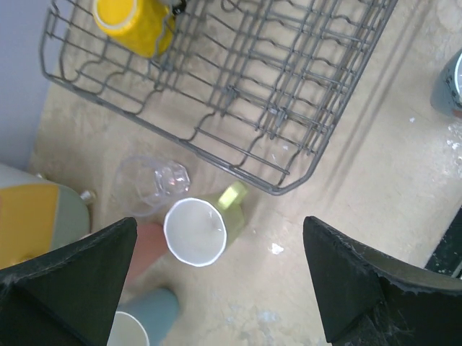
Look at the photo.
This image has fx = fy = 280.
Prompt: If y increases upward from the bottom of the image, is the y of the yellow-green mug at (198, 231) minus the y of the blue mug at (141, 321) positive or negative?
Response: positive

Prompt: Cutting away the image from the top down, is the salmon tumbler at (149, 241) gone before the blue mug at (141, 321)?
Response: yes

